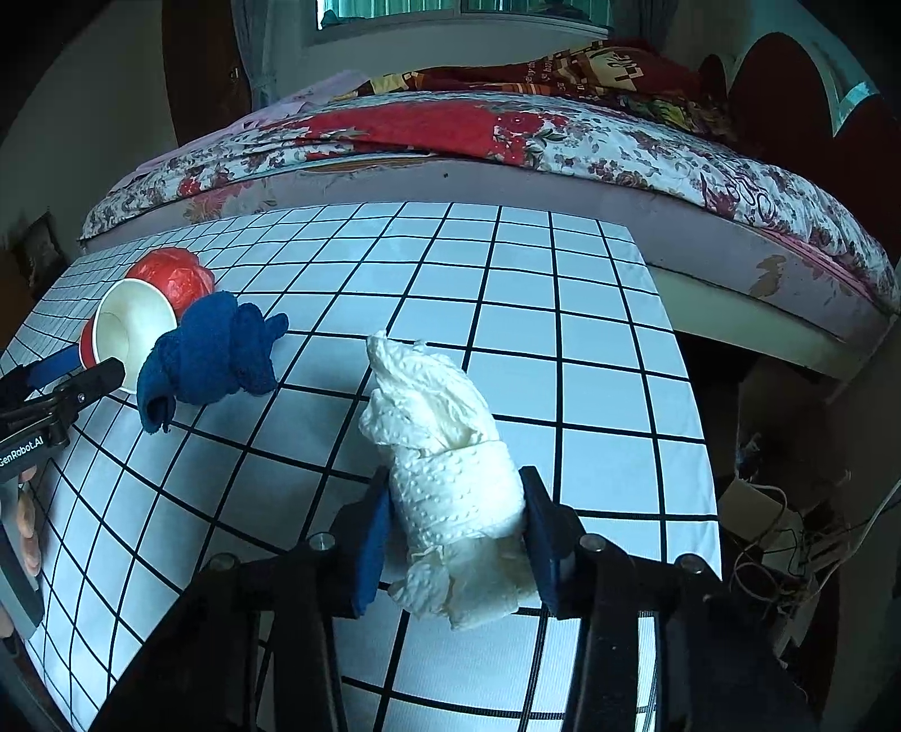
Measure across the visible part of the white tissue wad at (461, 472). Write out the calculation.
Actual size ≈ 3.6 cm
Edge pixels: (389, 487), (513, 462)
Apparent size = sqrt((513 - 389)^2 + (487 - 462)^2) = 126 px
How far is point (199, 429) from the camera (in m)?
0.144
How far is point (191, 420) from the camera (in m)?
0.148
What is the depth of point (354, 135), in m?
0.310
